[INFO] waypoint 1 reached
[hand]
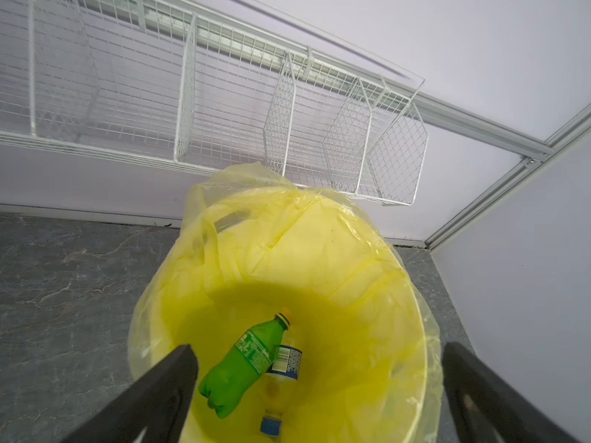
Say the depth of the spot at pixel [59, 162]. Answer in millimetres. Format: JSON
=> {"answer_mm": 451}
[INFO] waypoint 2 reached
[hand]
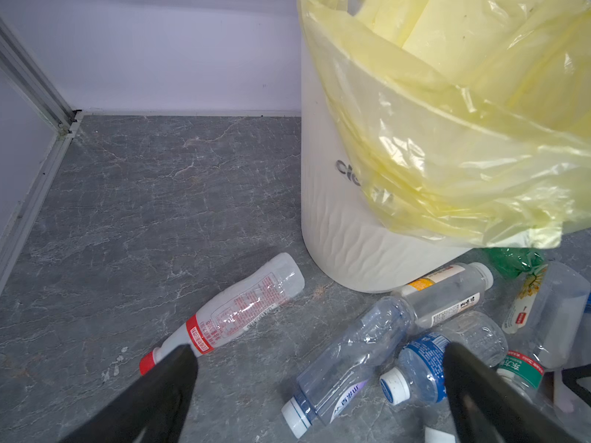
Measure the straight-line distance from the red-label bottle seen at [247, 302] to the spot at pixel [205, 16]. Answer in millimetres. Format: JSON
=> {"answer_mm": 437}
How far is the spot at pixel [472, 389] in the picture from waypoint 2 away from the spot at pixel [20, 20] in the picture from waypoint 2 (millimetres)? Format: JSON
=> {"answer_mm": 675}
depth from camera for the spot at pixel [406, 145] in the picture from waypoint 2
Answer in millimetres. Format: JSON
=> {"answer_mm": 124}
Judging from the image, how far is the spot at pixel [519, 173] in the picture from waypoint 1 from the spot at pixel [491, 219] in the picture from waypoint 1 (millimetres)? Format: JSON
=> {"answer_mm": 134}
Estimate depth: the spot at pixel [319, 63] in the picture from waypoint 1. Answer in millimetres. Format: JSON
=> {"answer_mm": 349}
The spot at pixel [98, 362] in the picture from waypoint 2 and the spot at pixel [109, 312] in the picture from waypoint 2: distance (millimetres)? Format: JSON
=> {"answer_mm": 55}
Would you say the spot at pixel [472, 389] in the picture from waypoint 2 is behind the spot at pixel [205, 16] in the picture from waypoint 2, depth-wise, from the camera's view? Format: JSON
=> {"answer": false}
